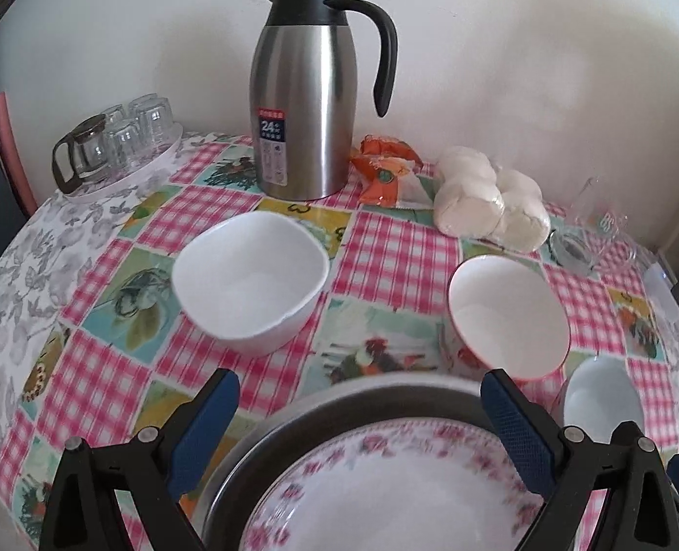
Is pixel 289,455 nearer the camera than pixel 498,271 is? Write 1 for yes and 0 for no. 1
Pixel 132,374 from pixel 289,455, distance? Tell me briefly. Straight-line distance, pixel 132,374 to pixel 289,455: 17.5 cm.
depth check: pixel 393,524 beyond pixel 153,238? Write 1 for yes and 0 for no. 0
